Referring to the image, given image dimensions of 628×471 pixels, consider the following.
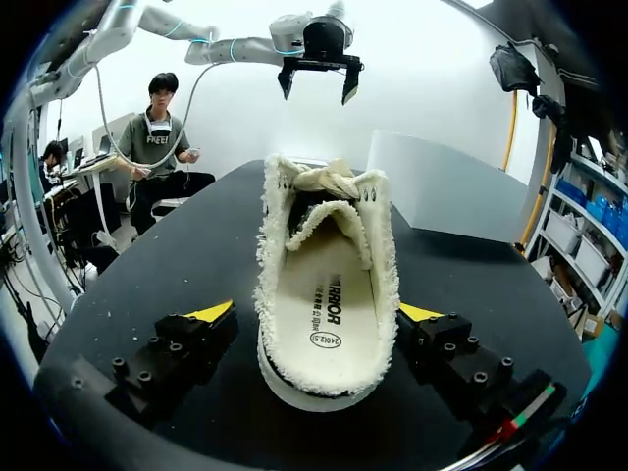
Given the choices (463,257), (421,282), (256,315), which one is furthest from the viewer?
(463,257)

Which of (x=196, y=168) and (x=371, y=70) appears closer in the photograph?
(x=371, y=70)

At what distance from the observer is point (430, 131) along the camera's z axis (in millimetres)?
1246

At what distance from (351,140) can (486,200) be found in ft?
4.130

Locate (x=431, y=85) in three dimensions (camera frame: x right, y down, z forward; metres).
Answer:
(0.866, -1.105, 1.062)

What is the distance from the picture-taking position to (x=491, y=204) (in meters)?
0.270

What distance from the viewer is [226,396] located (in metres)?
0.083

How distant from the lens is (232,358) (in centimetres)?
10.7

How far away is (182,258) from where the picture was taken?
0.598 feet

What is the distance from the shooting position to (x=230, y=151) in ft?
4.744

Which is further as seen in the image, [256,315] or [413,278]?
[413,278]

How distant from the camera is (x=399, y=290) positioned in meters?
0.180

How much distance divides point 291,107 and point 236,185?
118.8 centimetres

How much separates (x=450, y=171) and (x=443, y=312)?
8.35 inches

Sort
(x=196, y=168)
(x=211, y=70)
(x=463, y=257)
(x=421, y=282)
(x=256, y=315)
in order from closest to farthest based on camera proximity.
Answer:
(x=256, y=315) → (x=421, y=282) → (x=463, y=257) → (x=211, y=70) → (x=196, y=168)

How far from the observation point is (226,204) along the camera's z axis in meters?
0.306

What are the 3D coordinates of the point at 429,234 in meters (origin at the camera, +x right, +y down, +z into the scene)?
(0.180, 0.000, 0.292)

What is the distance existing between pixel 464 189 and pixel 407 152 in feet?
0.400

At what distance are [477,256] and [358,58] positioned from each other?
378 millimetres

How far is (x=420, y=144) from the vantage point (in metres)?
0.277

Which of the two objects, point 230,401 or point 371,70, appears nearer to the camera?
point 230,401

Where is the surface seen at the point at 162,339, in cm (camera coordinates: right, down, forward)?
(-6.4, 4.4, 6.1)

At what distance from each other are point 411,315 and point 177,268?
19.9 centimetres
